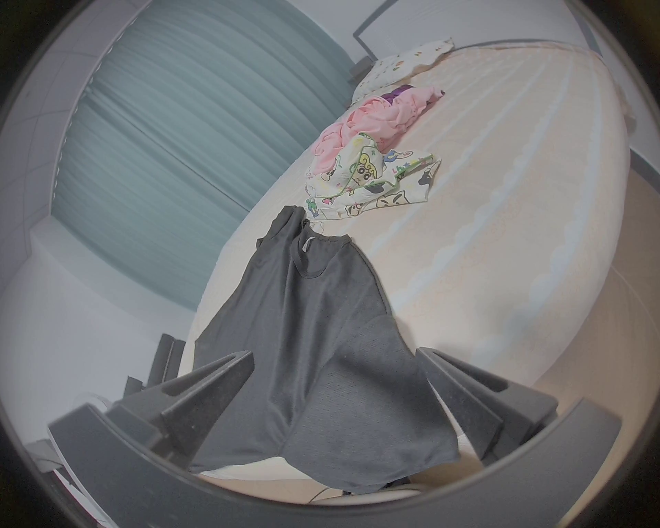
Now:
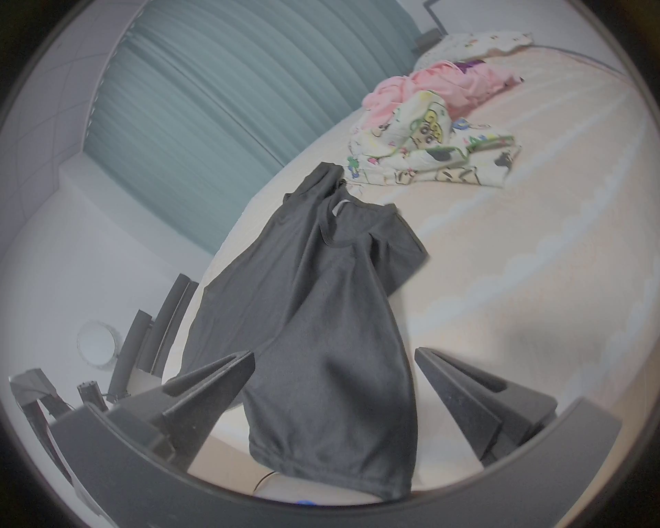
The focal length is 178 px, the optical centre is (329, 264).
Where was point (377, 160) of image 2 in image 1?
[330, 200]
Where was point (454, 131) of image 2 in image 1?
[385, 164]
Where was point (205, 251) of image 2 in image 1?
[183, 307]
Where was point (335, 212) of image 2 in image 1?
[305, 249]
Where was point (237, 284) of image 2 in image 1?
[229, 329]
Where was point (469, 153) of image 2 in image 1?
[399, 179]
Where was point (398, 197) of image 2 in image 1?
[351, 227]
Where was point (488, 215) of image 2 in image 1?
[417, 226]
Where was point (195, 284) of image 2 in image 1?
[180, 342]
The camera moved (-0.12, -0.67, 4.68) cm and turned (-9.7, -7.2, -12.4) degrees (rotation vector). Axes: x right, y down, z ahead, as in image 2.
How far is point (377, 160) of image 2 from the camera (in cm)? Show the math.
In image 1: (330, 200)
Lens distortion: too large to triangulate
Depth by eye: about 21.0 cm
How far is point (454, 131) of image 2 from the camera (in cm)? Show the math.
In image 1: (385, 164)
Lens distortion: too large to triangulate
Depth by eye: about 14.7 cm
